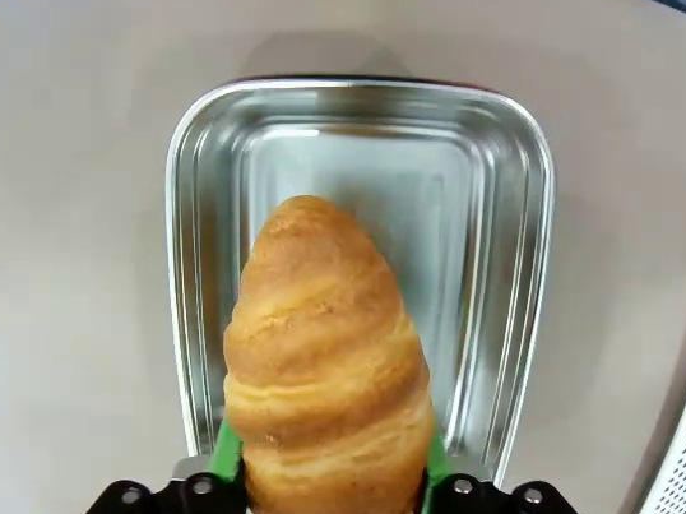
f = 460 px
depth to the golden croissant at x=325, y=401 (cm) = 10
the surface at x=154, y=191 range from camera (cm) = 20
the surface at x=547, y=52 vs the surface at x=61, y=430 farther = surface at x=61, y=430
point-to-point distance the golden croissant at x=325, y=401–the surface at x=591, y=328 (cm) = 17
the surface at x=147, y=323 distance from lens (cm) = 22
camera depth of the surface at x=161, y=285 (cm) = 21
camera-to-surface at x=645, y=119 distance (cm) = 18
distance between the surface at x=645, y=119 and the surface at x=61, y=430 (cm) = 37
